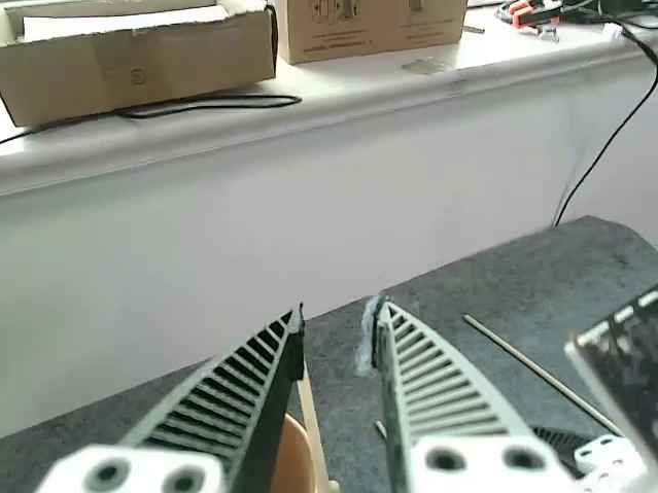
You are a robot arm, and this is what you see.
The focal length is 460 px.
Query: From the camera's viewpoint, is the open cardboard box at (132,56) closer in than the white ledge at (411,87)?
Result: yep
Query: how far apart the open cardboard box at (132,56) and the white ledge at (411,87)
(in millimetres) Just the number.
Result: 229
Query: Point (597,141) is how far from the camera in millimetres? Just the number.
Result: 620
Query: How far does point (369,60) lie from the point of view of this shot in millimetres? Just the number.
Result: 443
